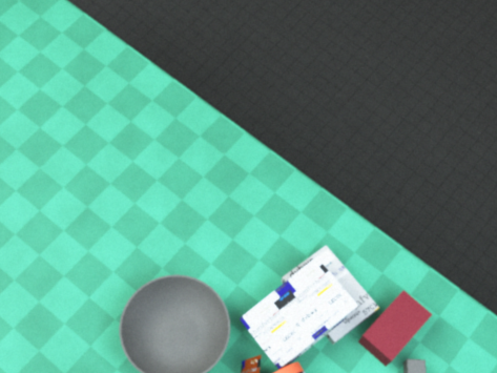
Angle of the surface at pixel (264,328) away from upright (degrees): 78 deg
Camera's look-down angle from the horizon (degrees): 65 deg
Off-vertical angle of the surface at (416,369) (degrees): 90 deg
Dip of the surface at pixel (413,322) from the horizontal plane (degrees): 0 deg
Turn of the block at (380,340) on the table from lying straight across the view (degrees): 47 deg
